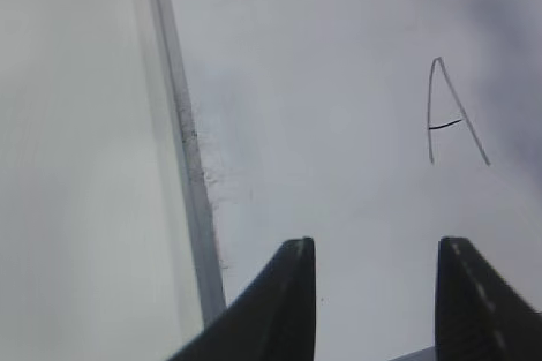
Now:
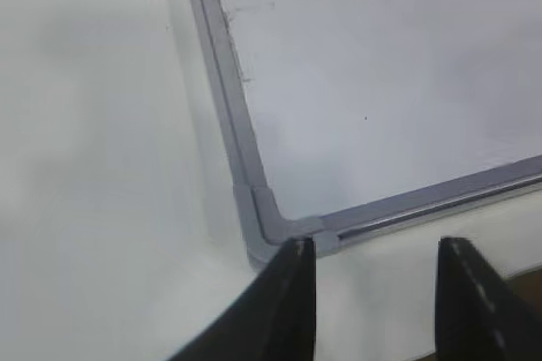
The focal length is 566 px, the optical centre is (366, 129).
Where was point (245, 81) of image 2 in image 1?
[223, 268]
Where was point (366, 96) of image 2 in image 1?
[324, 283]
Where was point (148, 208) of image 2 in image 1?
out of view
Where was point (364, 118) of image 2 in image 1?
[322, 304]
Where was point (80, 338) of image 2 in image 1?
out of view
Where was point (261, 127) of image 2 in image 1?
hidden
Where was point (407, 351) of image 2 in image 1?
out of view
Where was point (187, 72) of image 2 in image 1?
[177, 259]
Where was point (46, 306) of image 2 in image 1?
out of view
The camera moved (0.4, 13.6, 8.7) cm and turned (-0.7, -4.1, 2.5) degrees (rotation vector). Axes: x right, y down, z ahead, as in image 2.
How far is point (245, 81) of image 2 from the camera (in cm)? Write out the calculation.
Same point in image 1: (223, 268)
Lens distortion: small
With the camera's turn undone = (223, 268) rotated by (0.7, 4.1, -2.5) degrees = (272, 264)
Parallax in y = 264 − 81 = 183 px
Pixels from centre = 264 − 129 = 135 px
Depth = (focal length × move down − pixels from centre × move ahead) / parallax = (566 × 13.6 − 135 × 8.7) / 183 = (7697.6 − 1174.5) / 183 = 6523.1 / 183 = 35.6 cm
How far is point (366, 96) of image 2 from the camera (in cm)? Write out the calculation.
Same point in image 1: (324, 283)
Lens distortion: small
With the camera's turn undone = (324, 283) rotated by (0.7, 4.1, -2.5) degrees = (371, 276)
Parallax in y = 276 − 96 = 180 px
Pixels from centre = 276 − 129 = 147 px
Depth = (focal length × move down − pixels from centre × move ahead) / parallax = (566 × 13.6 − 147 × 8.7) / 180 = (7697.6 − 1278.9) / 180 = 6418.7 / 180 = 35.7 cm
